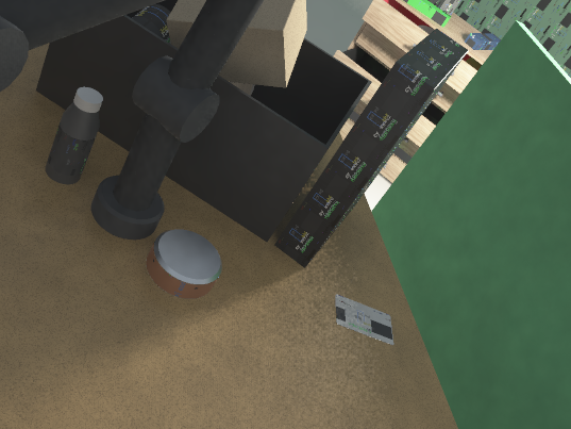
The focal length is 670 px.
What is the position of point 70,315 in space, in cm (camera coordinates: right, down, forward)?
(-22.0, 10.3, 68.0)

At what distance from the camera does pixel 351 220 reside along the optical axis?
3.453ft

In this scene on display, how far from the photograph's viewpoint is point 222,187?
2.940ft

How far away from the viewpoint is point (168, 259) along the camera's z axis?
75.4cm

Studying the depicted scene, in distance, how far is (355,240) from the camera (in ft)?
3.347

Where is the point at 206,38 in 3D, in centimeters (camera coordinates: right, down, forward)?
(-7.8, -17.4, 66.8)

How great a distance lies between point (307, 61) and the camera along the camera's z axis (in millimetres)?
1045

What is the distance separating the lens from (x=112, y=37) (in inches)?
33.07

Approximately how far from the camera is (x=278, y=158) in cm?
84.8

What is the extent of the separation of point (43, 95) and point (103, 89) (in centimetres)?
10.0

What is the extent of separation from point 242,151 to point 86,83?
23.0 cm

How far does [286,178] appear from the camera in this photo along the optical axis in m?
0.858

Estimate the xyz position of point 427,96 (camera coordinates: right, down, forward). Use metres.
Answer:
(0.157, -0.130, 0.749)

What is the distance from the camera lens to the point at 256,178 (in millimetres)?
872
